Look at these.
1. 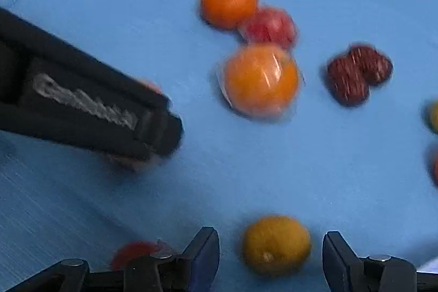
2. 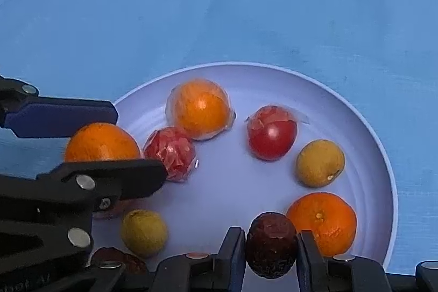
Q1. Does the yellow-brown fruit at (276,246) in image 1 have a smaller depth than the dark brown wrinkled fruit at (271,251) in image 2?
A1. no

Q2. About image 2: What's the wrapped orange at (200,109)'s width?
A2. 4.1 centimetres

